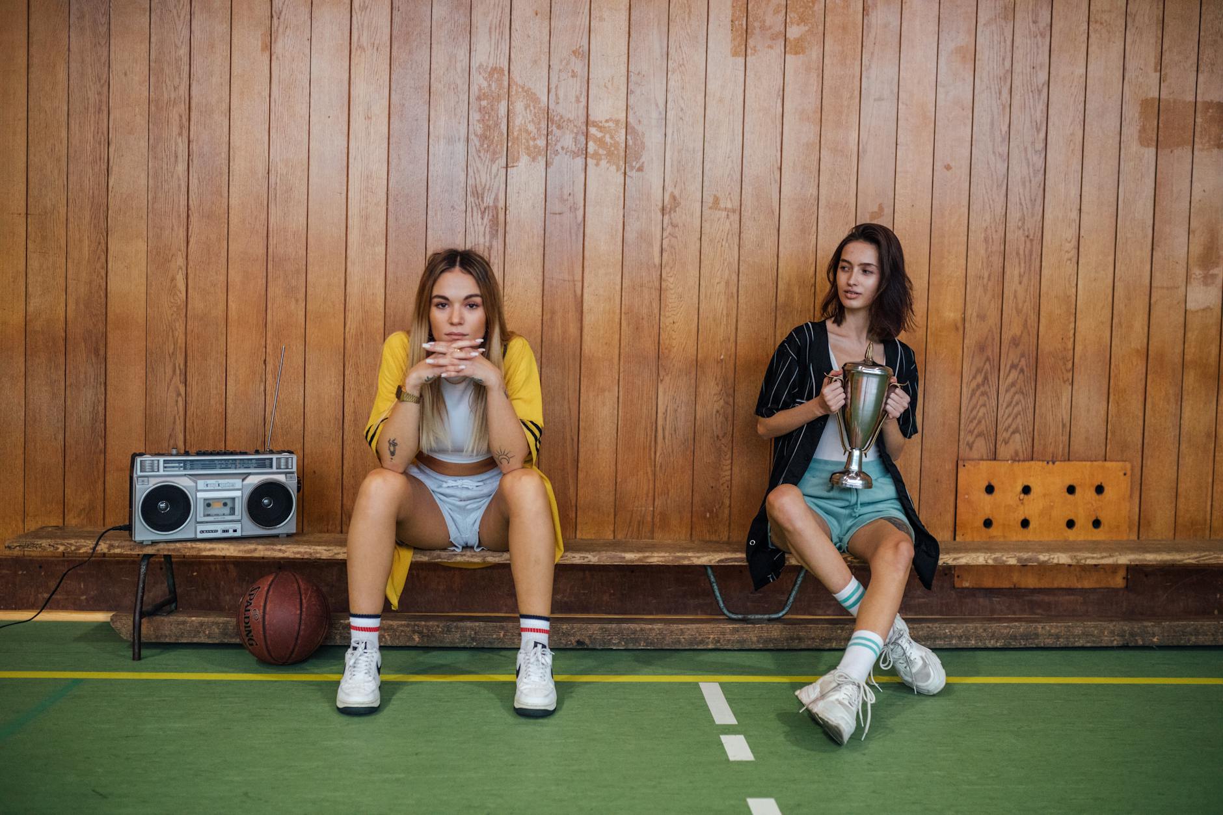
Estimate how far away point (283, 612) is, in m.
2.578
